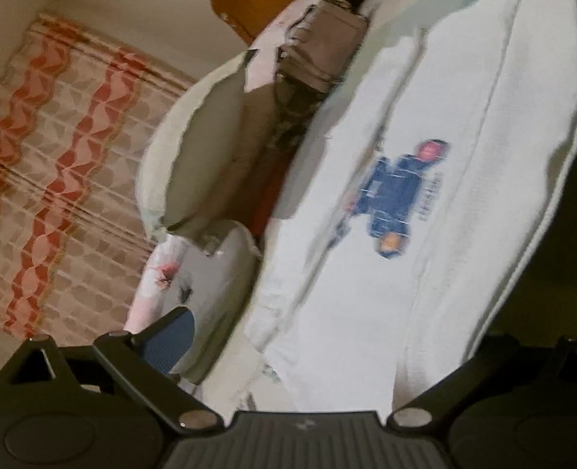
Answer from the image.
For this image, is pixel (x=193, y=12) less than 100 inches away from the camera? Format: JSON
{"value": true}
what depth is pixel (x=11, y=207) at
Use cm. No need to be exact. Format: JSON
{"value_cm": 211}
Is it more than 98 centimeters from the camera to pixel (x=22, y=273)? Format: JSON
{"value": true}
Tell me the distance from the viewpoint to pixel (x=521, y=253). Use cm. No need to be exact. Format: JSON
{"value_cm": 9}
